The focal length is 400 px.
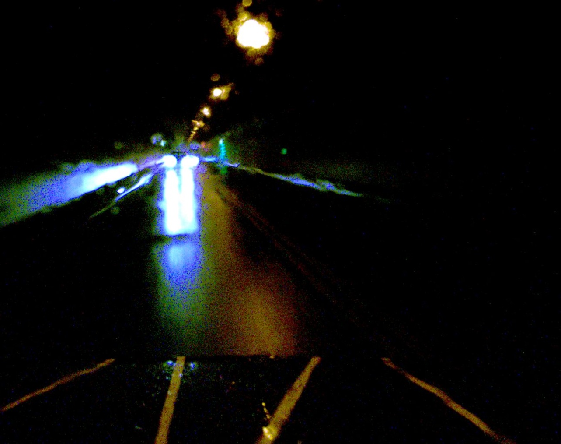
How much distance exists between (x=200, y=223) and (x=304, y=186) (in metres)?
8.93

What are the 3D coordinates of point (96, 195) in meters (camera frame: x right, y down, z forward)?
(-6.39, -0.81, 13.22)

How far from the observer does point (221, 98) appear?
24814 mm

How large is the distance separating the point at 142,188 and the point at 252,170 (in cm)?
1346

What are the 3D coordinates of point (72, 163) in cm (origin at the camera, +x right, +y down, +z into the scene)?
(-648, -173, 1149)

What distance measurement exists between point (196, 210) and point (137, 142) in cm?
2145

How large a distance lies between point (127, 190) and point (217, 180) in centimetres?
692

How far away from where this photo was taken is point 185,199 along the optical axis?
13087mm

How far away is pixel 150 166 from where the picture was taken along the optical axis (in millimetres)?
37600

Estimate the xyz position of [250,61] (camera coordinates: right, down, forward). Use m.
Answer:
(-0.98, -5.96, 14.51)

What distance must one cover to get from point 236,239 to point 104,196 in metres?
7.52

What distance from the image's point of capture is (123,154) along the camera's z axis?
2195 cm

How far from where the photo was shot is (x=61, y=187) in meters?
10.1

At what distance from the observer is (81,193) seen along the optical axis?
1215 cm

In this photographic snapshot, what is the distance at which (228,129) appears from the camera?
5499cm

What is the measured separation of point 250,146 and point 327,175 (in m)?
22.1

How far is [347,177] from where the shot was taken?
17.3 m

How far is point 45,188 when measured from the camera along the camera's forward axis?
8.96m
